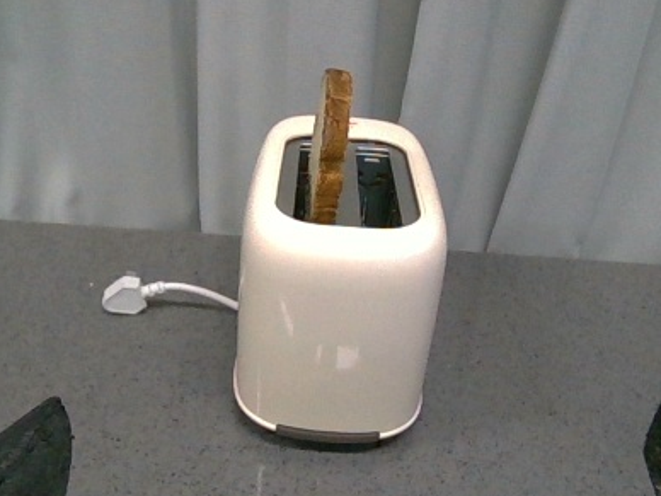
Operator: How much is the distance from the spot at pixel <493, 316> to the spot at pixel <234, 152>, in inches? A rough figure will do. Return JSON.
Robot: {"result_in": 12}
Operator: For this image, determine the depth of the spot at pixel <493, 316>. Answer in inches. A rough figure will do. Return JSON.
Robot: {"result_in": 25}
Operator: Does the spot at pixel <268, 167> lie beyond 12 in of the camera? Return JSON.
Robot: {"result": true}
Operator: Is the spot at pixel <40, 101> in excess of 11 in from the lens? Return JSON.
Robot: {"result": true}
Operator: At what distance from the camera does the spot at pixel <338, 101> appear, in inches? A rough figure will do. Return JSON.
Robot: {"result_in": 16}
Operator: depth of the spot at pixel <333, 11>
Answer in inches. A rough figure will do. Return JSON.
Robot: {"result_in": 25}
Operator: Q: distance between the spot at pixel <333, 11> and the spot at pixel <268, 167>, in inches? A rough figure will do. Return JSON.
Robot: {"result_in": 9}
